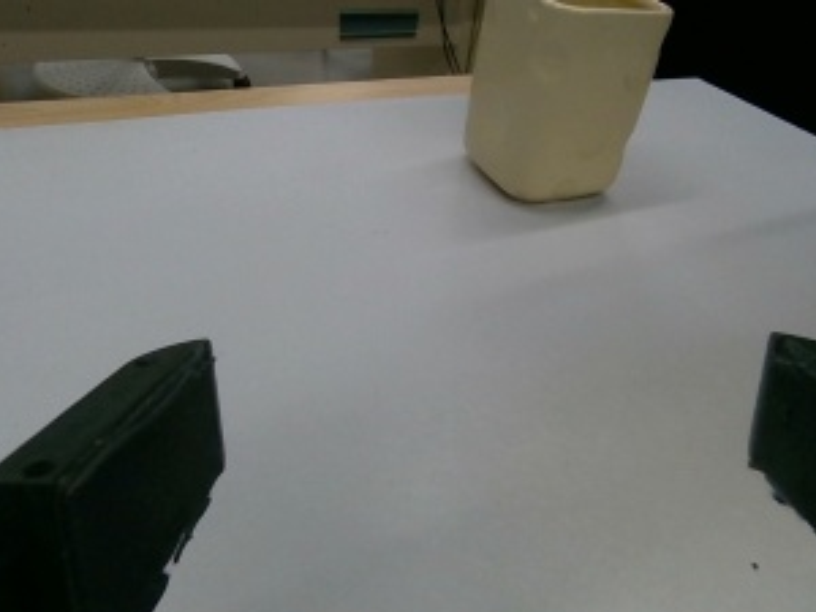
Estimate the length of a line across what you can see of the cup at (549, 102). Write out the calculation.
Real size: about 10.0 cm
Edges: (469, 102), (643, 102)
Size in pixels = 643 - 469 = 174 px
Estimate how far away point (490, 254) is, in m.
0.314
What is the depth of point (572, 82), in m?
0.304
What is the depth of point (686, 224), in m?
0.362
